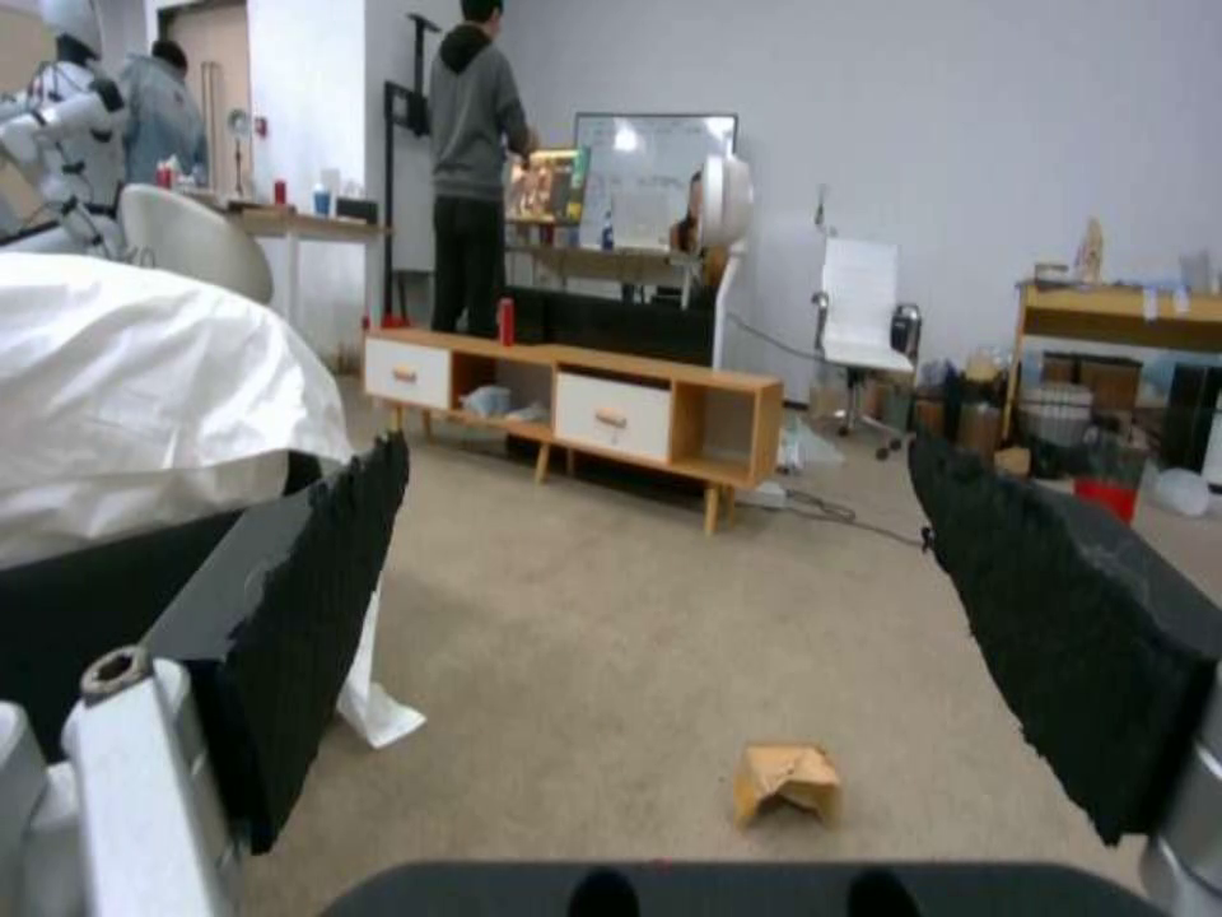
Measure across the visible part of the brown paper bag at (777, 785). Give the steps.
True size ≈ 15.8 cm
Opposite edges: (732, 785), (840, 785)
Size in pixels = 840 − 732 = 108 px
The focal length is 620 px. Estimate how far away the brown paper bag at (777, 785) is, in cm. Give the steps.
Distance = focal length × true size / size in pixels = 620 × 15.8 / 108 = 90.7 cm
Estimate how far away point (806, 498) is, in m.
2.49
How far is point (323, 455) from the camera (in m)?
0.83
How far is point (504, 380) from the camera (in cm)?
250.3
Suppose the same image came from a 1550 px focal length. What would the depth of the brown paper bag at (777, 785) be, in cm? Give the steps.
Distance = focal length × true size / size in pixels = 1550 × 15.8 / 108 = 226.8 cm
